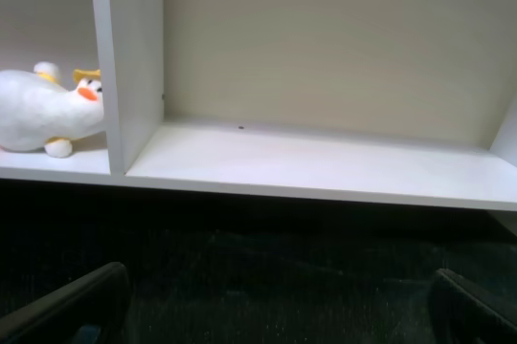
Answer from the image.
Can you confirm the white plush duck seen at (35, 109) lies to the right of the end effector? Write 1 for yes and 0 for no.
0

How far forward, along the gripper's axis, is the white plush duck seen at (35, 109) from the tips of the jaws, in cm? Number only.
20.8

